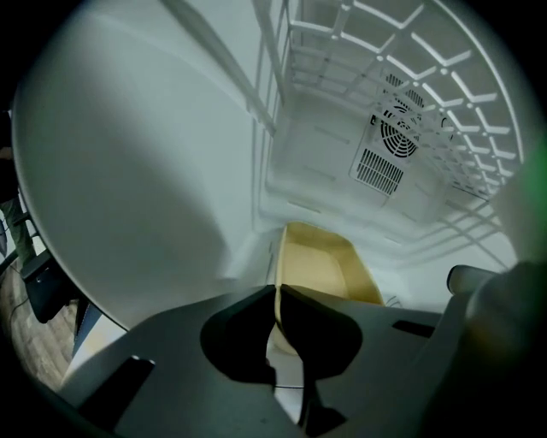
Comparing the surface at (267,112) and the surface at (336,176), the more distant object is the surface at (336,176).
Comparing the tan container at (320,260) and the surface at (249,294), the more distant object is the tan container at (320,260).
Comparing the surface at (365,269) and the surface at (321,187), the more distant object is the surface at (321,187).
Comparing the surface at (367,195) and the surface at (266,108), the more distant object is the surface at (367,195).
